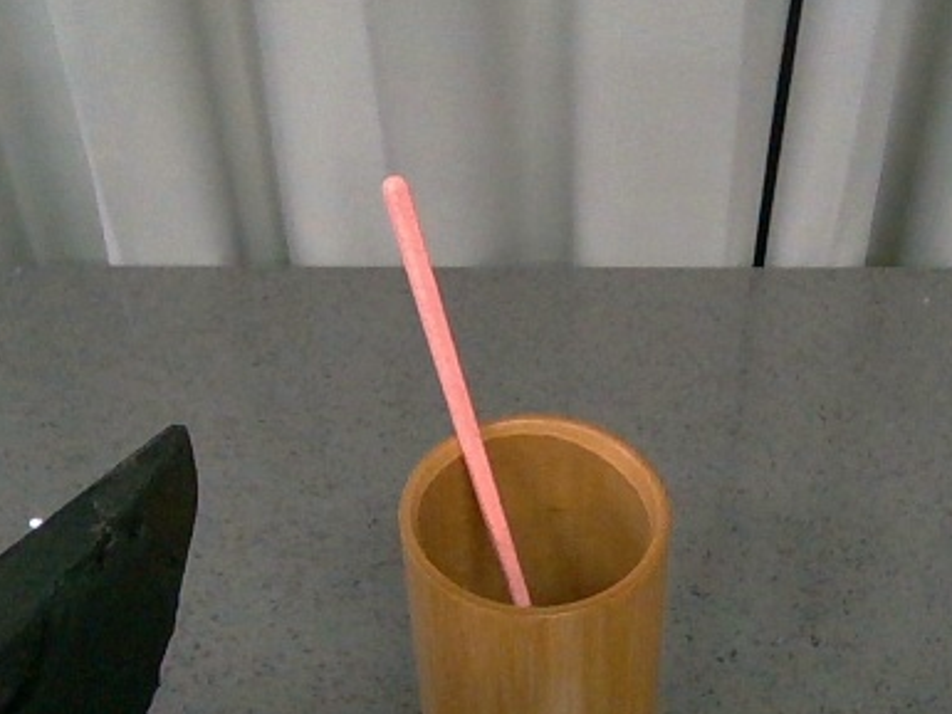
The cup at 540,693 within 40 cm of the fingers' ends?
yep
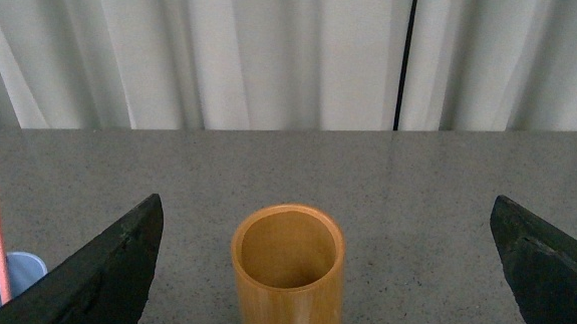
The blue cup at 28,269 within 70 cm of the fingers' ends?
yep
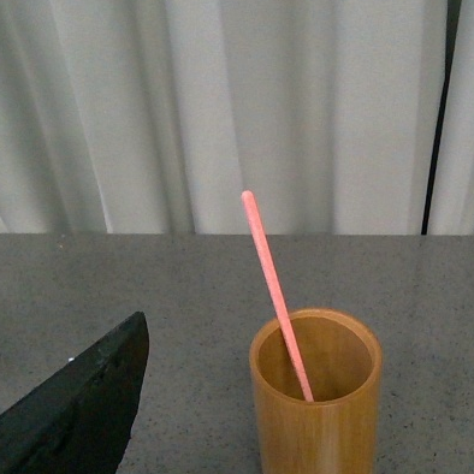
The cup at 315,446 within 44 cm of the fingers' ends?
yep
